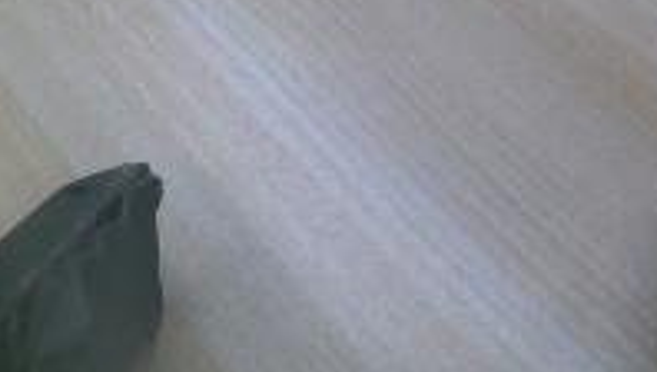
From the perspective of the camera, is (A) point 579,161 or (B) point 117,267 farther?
(A) point 579,161

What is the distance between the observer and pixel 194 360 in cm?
10.3

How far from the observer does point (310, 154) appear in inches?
4.62

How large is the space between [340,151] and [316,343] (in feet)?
0.10

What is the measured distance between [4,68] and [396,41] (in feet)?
0.23

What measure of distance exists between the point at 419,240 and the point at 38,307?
58 millimetres

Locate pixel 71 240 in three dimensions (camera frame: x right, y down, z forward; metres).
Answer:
(-0.025, 0.005, 0.073)

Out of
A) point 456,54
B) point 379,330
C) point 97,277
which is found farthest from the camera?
point 456,54

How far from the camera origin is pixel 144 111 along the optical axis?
12.3cm

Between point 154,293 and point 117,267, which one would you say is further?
point 154,293

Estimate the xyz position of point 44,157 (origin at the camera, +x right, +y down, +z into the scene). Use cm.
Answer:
(-4.6, -0.5, 12.0)

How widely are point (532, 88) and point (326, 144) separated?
0.04 m

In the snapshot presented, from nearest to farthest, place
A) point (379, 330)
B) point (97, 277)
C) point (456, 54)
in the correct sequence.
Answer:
point (97, 277) < point (379, 330) < point (456, 54)

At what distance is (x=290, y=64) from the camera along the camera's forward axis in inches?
4.94

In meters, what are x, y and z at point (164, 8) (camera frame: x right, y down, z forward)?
(-0.030, -0.032, 0.133)

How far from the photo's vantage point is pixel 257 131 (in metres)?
0.12

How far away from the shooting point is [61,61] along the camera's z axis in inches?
5.06

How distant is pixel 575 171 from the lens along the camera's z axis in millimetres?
113

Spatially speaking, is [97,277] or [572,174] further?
[572,174]

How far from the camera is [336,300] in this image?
106 mm

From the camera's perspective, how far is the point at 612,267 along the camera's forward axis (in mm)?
106

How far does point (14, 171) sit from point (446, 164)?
0.07m

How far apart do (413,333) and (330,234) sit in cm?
2.0
